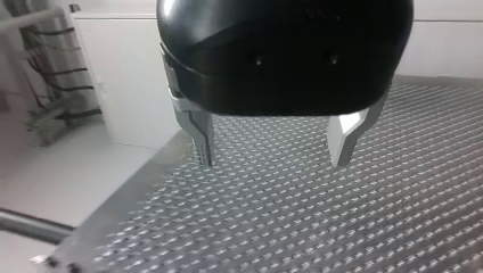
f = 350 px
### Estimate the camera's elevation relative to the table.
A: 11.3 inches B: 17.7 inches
A

